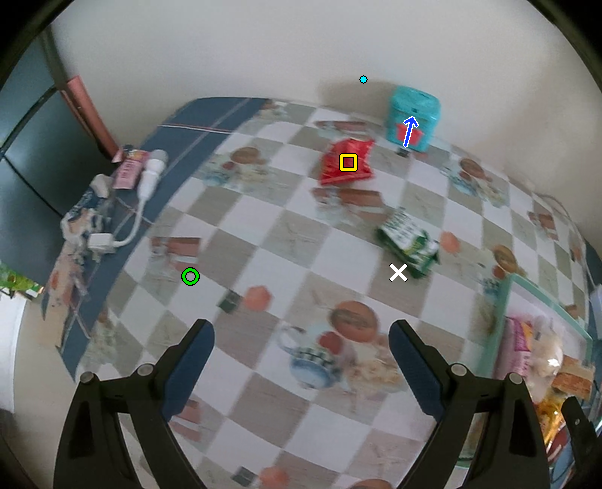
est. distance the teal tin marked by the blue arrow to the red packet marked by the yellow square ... 5.3 inches
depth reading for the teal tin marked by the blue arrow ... 10.4 inches
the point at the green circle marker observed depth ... 10.2 inches
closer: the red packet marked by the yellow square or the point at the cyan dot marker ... The red packet marked by the yellow square
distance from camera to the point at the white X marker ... 9.4 inches
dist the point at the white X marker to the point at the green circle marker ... 9.6 inches
